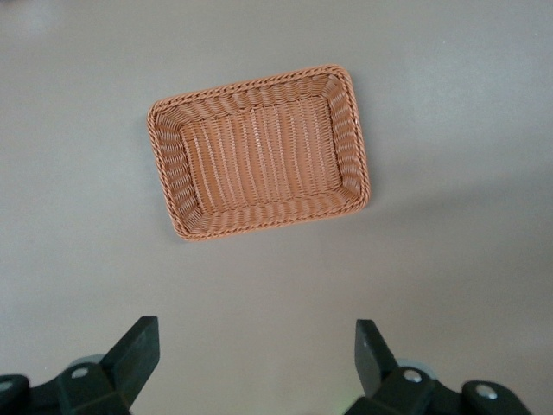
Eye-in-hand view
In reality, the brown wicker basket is 24 cm wide.
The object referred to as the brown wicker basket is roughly 34 cm long.
